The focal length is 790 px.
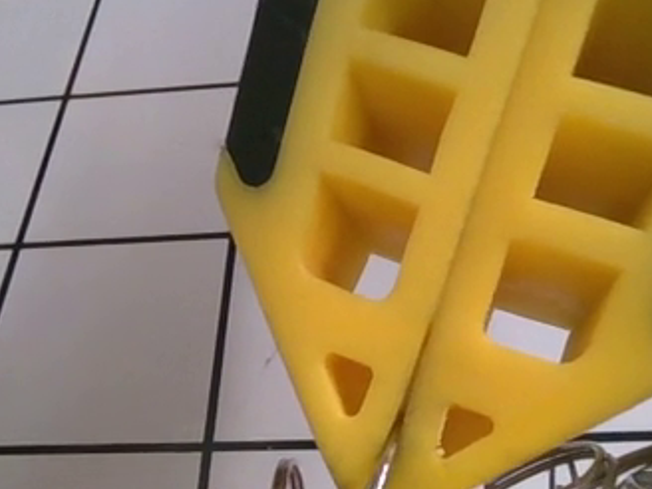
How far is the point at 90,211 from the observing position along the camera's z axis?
0.366 metres

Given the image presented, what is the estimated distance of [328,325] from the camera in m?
0.080

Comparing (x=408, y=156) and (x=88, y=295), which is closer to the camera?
(x=408, y=156)

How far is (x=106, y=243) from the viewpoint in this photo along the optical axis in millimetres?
352

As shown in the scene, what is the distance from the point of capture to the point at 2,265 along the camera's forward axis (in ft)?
1.154

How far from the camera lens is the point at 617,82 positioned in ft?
0.269

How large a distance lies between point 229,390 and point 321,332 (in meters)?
0.226

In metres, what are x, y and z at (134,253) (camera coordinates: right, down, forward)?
(-0.084, 0.004, 0.347)

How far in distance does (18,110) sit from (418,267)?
39.0 centimetres

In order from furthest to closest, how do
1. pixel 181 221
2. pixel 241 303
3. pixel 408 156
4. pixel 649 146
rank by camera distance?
pixel 181 221 > pixel 241 303 > pixel 408 156 > pixel 649 146

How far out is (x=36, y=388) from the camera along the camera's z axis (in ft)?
1.012

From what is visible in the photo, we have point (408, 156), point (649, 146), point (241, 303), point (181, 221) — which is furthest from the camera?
point (181, 221)

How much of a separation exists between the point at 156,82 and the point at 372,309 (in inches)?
14.36

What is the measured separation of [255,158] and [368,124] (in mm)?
14

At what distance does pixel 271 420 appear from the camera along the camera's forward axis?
288 millimetres

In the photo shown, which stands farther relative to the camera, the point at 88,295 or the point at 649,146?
the point at 88,295

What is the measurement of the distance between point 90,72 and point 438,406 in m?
0.395

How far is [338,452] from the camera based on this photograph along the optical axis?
0.080 m

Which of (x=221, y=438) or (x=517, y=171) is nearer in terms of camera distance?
(x=517, y=171)

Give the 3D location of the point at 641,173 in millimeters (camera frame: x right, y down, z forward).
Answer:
(30, -7, 75)

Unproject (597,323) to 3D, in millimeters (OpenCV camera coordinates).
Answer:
(26, 7, 74)

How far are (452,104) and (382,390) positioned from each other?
0.029m

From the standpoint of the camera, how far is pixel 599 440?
10.58 inches
